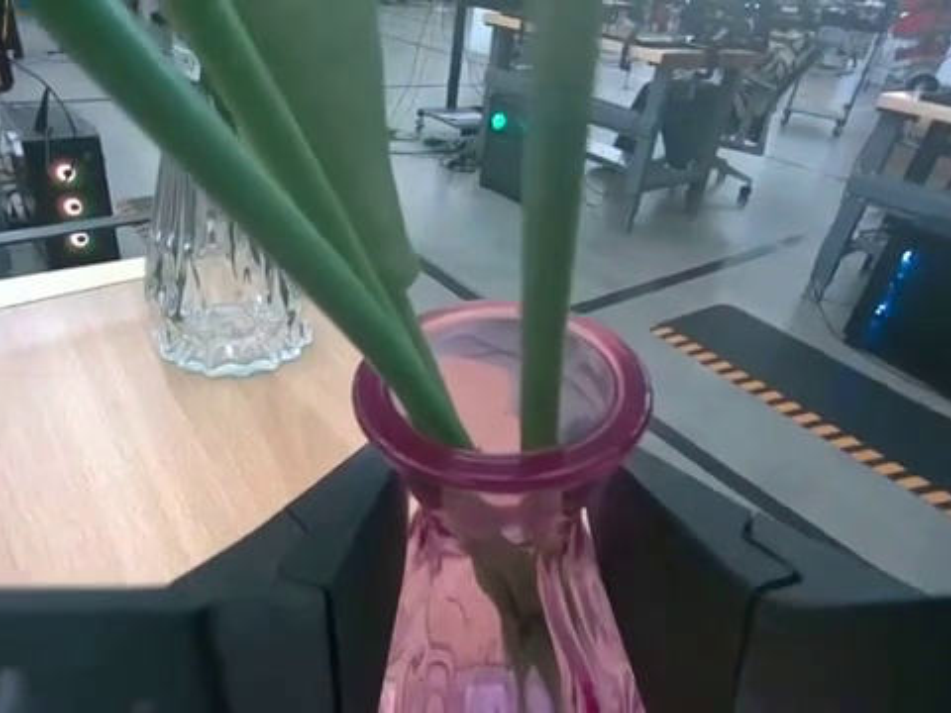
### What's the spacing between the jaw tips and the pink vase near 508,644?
That's about 0.029m.

